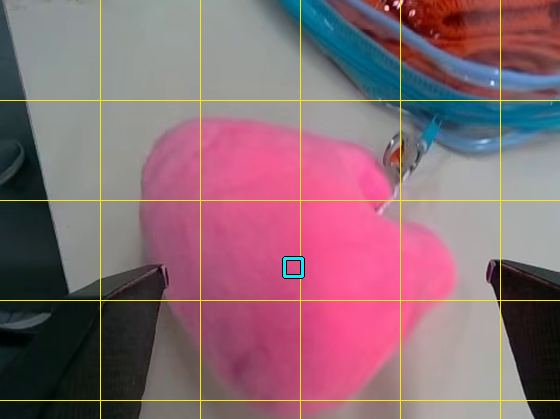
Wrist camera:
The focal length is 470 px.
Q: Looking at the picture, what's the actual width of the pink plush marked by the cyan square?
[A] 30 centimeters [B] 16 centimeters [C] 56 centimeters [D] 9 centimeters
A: D
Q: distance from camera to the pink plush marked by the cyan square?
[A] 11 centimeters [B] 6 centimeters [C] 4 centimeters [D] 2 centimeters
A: A
